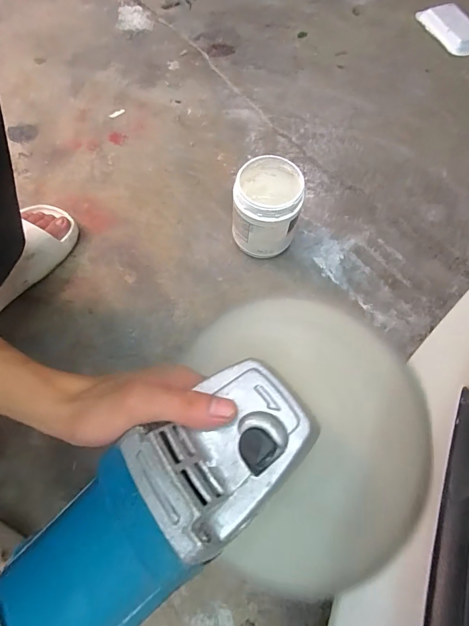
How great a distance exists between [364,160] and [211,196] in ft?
0.986

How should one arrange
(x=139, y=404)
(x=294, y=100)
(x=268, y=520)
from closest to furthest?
(x=139, y=404) < (x=268, y=520) < (x=294, y=100)

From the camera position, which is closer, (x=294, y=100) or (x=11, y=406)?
(x=11, y=406)

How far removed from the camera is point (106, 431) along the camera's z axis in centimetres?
24.0

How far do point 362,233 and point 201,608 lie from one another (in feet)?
1.798

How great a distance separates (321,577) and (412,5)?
3.892 ft

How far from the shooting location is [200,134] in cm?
69.1

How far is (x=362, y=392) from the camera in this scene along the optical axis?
1.035 ft

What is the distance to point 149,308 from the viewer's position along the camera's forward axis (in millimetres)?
580

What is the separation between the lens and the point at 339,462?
0.312 metres

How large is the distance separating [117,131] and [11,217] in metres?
0.350

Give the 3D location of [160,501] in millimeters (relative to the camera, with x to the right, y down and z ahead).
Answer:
(-40, 101, 218)

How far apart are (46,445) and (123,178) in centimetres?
44.0

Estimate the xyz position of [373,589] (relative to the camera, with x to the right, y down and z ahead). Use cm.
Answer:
(9.6, 18.8, 28.6)

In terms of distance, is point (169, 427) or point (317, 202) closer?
point (169, 427)

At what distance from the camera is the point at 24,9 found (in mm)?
802

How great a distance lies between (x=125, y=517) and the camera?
226mm

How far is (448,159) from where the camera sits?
68.6 centimetres

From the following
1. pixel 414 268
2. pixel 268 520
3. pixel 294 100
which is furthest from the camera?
pixel 294 100

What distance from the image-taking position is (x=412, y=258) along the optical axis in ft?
2.004

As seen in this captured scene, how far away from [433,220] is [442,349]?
0.406 m

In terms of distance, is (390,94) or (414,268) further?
(390,94)

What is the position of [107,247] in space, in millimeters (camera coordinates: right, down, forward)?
(-210, -110, 609)
